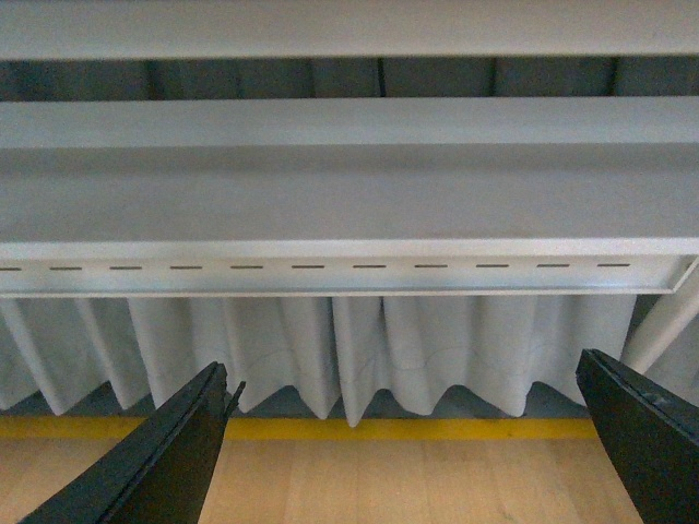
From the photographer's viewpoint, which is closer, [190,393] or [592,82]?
[190,393]

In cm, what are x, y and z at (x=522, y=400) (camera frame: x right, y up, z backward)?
(27.0, -20.8, -67.8)

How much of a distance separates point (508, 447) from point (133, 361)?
2.256 feet

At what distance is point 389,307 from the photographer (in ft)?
2.265

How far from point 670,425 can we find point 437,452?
0.795 meters

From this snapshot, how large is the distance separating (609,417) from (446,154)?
0.511 m

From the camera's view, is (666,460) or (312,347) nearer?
(666,460)

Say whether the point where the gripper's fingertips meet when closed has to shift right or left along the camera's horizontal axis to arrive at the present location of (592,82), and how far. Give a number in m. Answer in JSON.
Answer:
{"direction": "right", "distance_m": 0.316}

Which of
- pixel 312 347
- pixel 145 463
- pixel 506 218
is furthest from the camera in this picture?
pixel 312 347

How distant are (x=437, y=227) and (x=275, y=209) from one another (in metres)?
0.170

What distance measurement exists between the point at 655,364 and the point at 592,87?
441mm

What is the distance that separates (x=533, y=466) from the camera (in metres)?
0.767

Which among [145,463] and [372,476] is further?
[372,476]

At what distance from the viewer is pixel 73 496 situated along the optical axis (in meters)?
0.063

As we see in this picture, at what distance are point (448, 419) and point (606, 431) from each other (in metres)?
0.817

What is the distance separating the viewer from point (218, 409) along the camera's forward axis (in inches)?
3.69

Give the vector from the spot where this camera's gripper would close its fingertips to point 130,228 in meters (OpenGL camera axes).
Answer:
(-0.236, 0.063, -0.348)

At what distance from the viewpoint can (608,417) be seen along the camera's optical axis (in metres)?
0.088

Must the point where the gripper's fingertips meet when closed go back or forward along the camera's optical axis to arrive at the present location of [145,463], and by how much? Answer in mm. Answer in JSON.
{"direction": "back", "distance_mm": 32}

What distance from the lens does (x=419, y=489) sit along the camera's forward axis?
74.0cm

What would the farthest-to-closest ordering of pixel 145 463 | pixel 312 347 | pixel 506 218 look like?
pixel 312 347 > pixel 506 218 > pixel 145 463

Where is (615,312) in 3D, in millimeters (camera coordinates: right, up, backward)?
(414, -71, -673)

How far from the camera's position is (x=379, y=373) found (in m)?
0.748

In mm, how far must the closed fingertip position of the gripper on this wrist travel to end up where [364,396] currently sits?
658

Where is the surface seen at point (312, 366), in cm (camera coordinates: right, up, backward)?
(-6.2, -16.5, -72.5)

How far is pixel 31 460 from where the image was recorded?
0.809m

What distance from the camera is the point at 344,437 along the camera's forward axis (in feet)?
2.698
